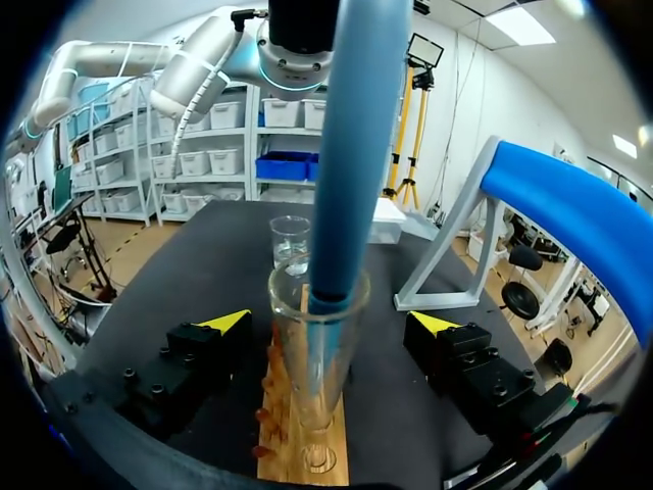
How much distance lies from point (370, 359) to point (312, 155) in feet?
6.85

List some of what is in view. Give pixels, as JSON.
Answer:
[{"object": "rack", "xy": [305, 460]}, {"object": "glass beaker", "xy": [291, 244]}, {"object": "clear test tube", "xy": [315, 357]}]

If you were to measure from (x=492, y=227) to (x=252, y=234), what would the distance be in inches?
17.93

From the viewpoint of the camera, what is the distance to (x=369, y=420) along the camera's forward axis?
6.24 inches

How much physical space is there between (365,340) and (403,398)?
0.309 feet

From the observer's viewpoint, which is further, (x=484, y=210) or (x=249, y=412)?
(x=484, y=210)

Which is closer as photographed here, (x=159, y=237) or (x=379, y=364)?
(x=379, y=364)

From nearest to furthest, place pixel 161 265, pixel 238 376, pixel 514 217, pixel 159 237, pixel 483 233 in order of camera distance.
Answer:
pixel 238 376 → pixel 161 265 → pixel 159 237 → pixel 483 233 → pixel 514 217

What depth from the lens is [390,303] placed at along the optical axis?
1.032ft

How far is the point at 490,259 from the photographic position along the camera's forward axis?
26.5 cm

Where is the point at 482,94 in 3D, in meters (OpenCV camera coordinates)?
(1.854, -1.767, 1.693)

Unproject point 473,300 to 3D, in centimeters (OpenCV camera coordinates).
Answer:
(25.0, 10.8, 30.4)

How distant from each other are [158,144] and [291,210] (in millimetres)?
2473

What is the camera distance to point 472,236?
188.9 cm

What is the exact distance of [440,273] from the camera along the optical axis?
39.3 cm

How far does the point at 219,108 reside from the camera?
4.518 feet

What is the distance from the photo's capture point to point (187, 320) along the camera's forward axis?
0.781ft

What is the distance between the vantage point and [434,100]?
179.2cm
